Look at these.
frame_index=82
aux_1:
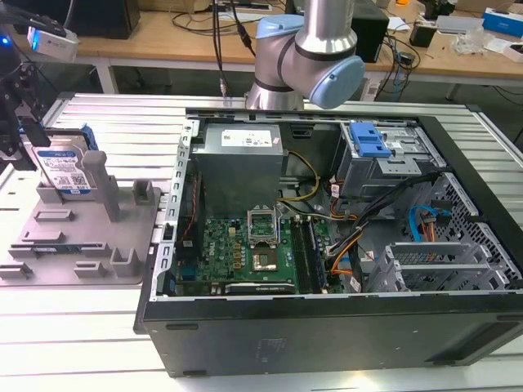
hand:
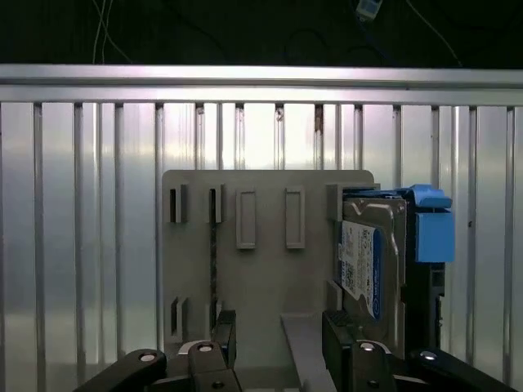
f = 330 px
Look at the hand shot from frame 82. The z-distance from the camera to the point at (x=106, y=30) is 1126 mm.
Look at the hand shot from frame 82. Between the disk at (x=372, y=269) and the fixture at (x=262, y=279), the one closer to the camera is the disk.
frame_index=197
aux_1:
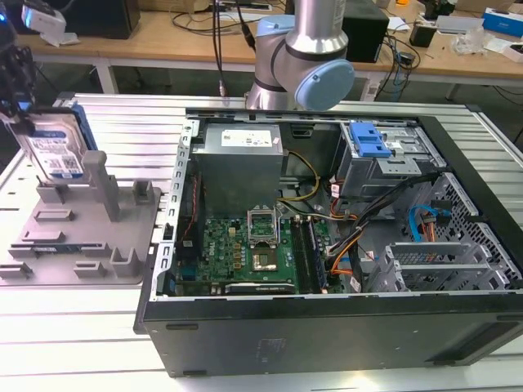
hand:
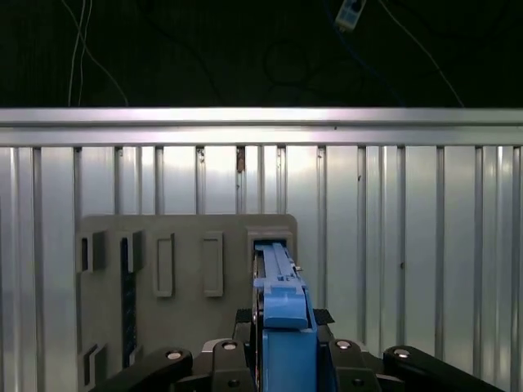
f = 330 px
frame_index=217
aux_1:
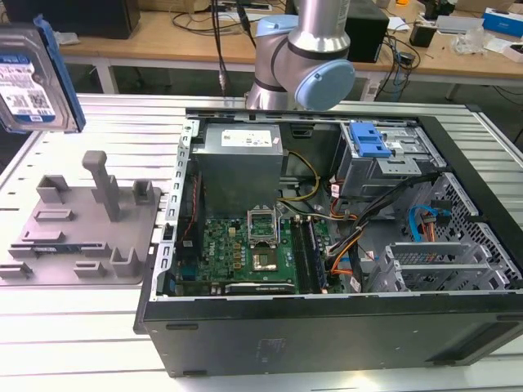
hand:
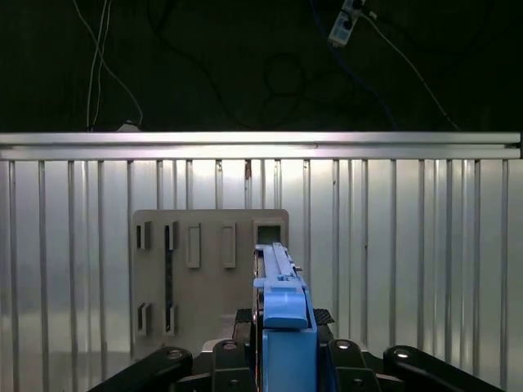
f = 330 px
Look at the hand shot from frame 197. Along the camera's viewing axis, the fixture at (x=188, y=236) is 308 mm out.
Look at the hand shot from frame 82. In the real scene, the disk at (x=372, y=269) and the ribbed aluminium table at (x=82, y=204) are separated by 275 mm, point to point.
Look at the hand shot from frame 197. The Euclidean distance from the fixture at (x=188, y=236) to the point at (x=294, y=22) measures 1048 mm.
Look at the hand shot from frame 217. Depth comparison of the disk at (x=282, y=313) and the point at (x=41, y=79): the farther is the point at (x=41, y=79).
